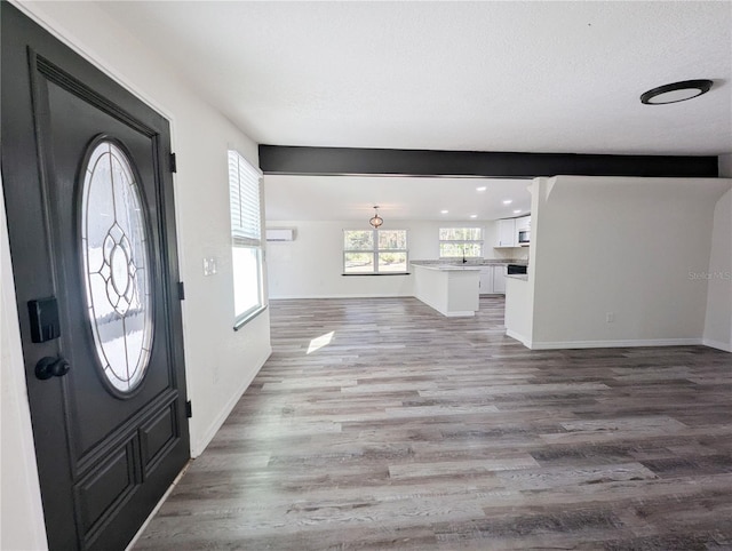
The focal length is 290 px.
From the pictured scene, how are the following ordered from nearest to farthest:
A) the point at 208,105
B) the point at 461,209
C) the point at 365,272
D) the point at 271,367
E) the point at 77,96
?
the point at 77,96, the point at 208,105, the point at 271,367, the point at 461,209, the point at 365,272

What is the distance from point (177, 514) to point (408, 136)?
10.9 ft

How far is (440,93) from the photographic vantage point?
6.67ft

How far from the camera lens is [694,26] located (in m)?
1.41

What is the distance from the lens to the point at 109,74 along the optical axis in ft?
4.18

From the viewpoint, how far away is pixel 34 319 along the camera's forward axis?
916 millimetres

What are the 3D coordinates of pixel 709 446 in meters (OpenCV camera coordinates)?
(2.37, 1.18, 2.00)

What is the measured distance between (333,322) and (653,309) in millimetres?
4880

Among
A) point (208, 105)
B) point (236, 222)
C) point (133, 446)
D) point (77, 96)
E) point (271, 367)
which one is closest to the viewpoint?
point (77, 96)

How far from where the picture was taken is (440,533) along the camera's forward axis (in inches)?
54.9

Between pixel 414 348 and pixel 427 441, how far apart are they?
2.04 meters

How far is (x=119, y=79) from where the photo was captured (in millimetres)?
1327

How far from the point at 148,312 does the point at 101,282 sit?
34 cm

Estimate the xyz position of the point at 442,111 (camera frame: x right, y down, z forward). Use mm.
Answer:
(614, -1325, 2334)

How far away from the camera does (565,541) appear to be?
1.35m

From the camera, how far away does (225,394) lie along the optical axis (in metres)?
2.41

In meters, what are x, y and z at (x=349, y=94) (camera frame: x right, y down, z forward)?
(-0.12, -1.29, 2.05)

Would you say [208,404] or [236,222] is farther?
[236,222]

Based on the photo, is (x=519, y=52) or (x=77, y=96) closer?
(x=77, y=96)

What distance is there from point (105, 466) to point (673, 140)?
5188mm

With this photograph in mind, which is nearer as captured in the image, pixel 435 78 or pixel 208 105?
pixel 435 78

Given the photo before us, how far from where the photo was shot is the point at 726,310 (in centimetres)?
382

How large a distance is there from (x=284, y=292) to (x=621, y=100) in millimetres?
7644
